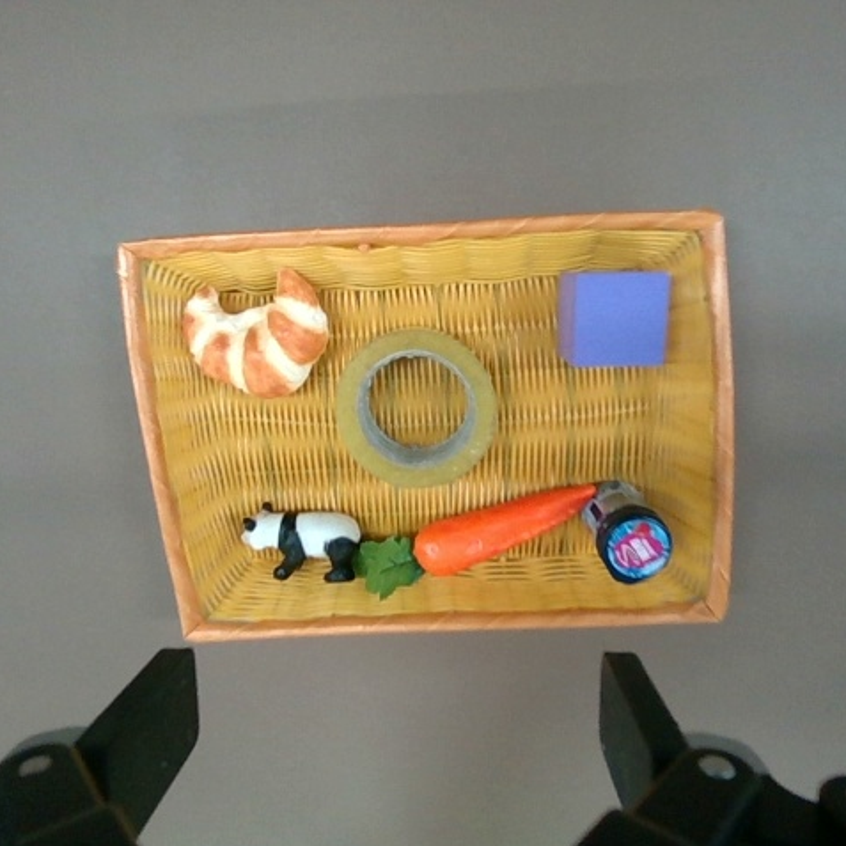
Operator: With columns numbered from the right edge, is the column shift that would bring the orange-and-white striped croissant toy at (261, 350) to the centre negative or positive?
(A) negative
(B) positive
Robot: A
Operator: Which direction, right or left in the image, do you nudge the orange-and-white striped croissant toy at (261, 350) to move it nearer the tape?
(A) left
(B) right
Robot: B
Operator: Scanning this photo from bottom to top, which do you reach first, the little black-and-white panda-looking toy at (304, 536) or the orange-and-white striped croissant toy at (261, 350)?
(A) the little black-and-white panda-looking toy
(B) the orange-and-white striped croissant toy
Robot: A
